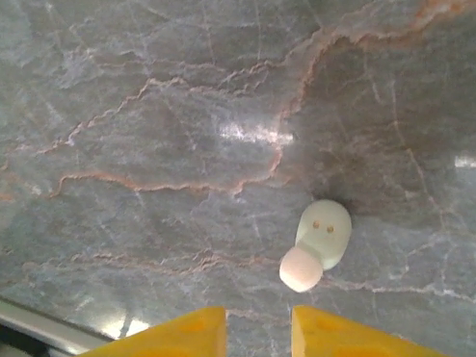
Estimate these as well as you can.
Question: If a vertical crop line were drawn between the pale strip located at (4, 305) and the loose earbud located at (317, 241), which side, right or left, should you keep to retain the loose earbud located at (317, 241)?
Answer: right

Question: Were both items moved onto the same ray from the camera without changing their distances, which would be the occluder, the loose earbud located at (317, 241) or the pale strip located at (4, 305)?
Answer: the loose earbud

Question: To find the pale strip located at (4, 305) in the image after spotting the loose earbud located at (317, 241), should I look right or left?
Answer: left

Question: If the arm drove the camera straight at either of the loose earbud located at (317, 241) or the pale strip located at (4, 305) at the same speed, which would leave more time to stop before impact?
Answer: the pale strip

